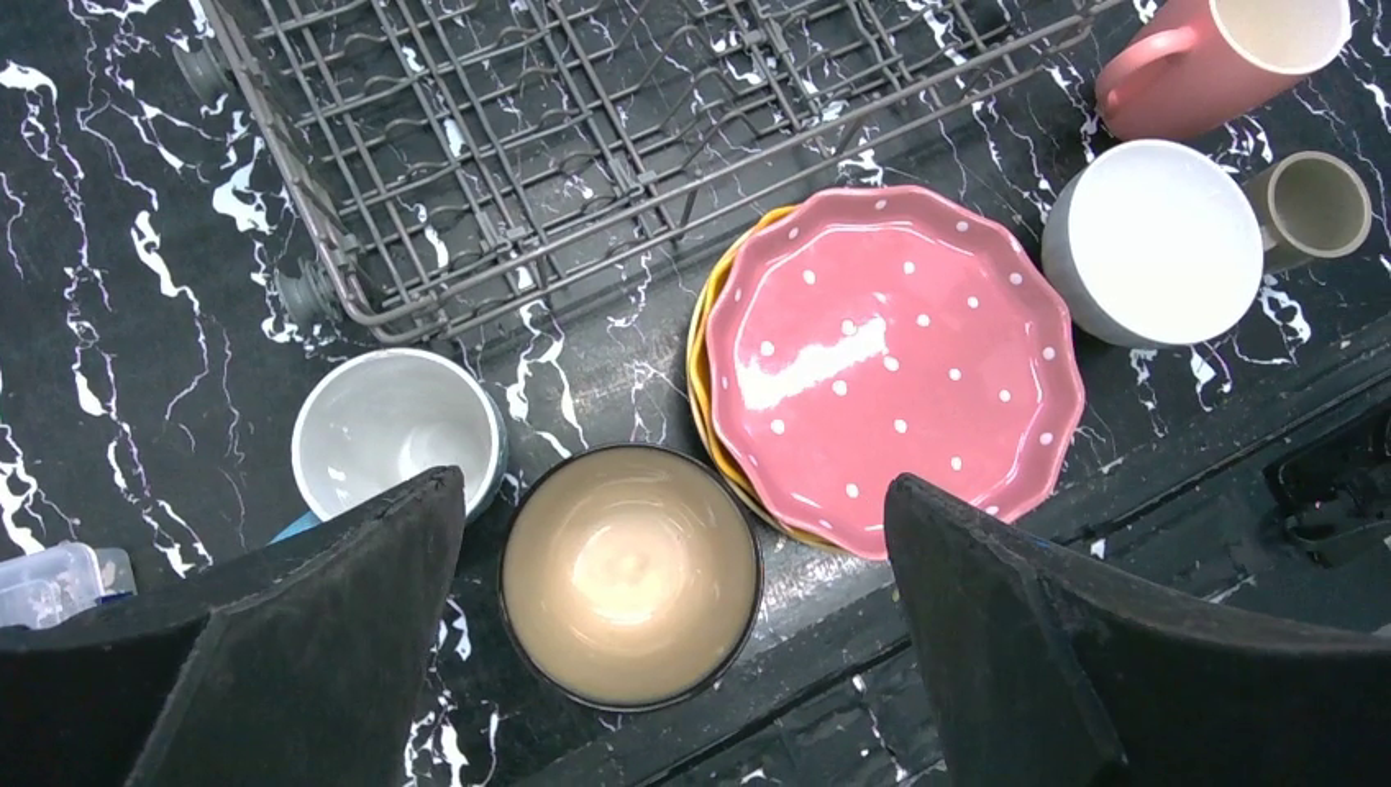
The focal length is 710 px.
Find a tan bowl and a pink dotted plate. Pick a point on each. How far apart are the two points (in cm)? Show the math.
Tan bowl: pixel (630, 556), depth ≈ 38.3 cm
Pink dotted plate: pixel (891, 328), depth ≈ 37.7 cm
Gap across the image ≈ 18.5 cm
Depth gap = 38.3 − 37.7 = 0.6 cm
Straight-line distance = √(gap across the image² + depth gap²) = √(18.5² + 0.6²) = 18.5 cm
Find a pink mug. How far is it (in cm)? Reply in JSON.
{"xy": [1219, 53], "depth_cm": 37.2}
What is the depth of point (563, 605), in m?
0.354
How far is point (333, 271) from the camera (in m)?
0.308
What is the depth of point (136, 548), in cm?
36.5
